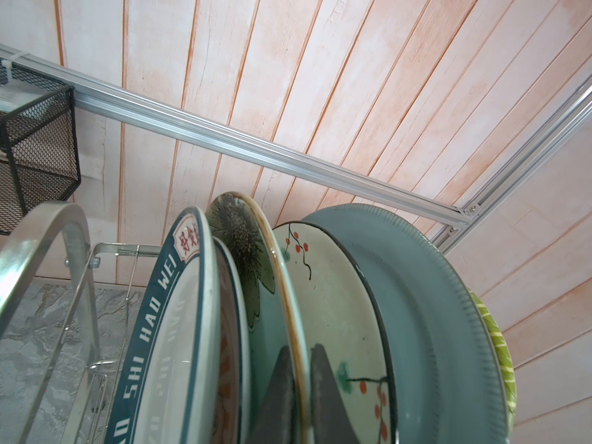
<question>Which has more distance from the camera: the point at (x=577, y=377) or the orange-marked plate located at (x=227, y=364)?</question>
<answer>The point at (x=577, y=377), by depth.</answer>
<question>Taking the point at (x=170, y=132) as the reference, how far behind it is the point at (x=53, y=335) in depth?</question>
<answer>The point at (x=53, y=335) is 2.8 inches farther back.</answer>
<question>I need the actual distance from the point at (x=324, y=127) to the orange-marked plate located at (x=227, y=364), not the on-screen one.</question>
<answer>Somewhere around 15.5 inches.</answer>
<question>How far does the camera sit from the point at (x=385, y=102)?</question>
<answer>I'd say 16.5 inches.</answer>
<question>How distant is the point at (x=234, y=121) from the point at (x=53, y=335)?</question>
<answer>Somewhere around 18.4 inches.</answer>
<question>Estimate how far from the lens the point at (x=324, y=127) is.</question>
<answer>About 17.0 inches from the camera.</answer>
